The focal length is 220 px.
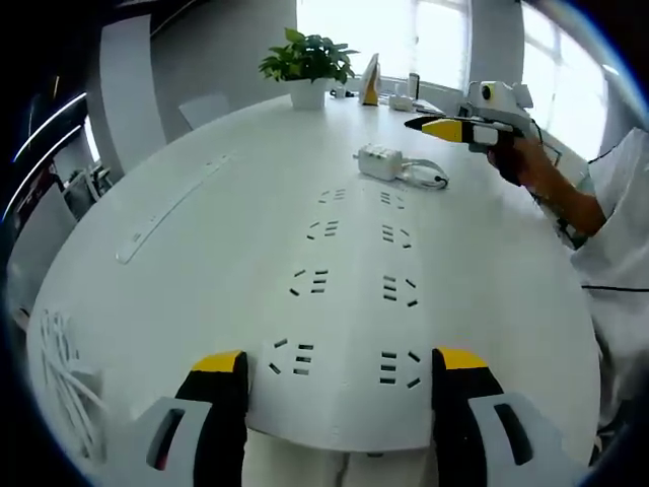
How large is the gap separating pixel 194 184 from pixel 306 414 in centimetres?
35.3

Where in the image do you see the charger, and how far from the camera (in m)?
(381,160), 0.237 m

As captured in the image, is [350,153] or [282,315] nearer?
[282,315]

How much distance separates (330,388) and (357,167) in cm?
27.3

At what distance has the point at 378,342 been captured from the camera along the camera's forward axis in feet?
0.30

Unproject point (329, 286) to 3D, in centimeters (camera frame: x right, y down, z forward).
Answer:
(-0.3, 1.9, 12.1)

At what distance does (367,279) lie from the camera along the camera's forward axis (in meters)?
0.12

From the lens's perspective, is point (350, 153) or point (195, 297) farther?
point (350, 153)

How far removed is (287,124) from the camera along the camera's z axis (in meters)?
0.50

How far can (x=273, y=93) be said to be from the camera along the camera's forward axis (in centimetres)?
147.6

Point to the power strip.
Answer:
(345,294)

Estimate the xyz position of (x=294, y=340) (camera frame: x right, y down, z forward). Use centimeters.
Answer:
(-1.9, 4.1, 9.4)

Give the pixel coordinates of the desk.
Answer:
(183, 264)

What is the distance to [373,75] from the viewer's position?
2.060ft

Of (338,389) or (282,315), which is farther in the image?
(282,315)

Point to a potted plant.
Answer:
(306, 63)

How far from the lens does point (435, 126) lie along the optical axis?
195 mm

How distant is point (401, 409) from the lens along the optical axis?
7.0 centimetres

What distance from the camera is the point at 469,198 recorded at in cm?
23.7

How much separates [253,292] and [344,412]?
109 mm

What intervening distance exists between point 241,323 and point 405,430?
119mm
